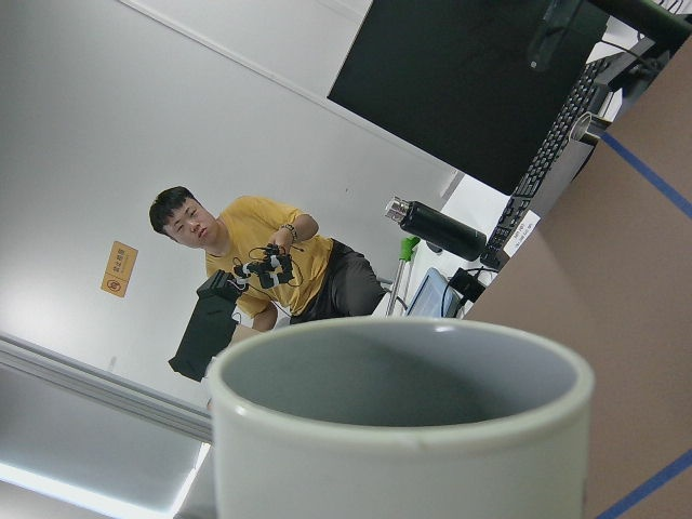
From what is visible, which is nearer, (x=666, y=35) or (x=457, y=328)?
(x=457, y=328)

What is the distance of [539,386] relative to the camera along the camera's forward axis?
13.2cm

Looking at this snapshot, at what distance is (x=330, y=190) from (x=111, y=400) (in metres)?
1.978

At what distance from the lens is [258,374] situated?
0.139m

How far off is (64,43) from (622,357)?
2819 millimetres

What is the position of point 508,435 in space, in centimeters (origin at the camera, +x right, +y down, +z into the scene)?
(2.8, 3.1, 8.7)

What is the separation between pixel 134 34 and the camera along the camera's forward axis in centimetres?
242.4

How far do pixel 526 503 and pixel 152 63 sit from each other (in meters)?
2.785

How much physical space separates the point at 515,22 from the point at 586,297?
15.85 inches

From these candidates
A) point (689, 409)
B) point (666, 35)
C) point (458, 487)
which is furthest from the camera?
point (666, 35)

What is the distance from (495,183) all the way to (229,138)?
214.3cm

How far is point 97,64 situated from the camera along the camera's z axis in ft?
8.168

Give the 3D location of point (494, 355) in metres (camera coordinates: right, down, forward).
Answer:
(0.043, 0.028, 0.144)

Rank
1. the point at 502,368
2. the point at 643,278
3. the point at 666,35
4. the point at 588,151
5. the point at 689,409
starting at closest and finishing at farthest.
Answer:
1. the point at 502,368
2. the point at 689,409
3. the point at 643,278
4. the point at 666,35
5. the point at 588,151

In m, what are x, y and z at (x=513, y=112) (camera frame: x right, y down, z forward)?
(0.243, -0.211, 0.728)

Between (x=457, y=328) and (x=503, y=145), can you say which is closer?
(x=457, y=328)

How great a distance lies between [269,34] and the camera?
242.1 cm

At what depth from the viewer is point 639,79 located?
0.740 metres

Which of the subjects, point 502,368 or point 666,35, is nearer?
point 502,368

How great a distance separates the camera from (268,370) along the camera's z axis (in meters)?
0.141

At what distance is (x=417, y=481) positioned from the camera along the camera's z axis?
0.084 meters

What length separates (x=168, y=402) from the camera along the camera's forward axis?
945mm
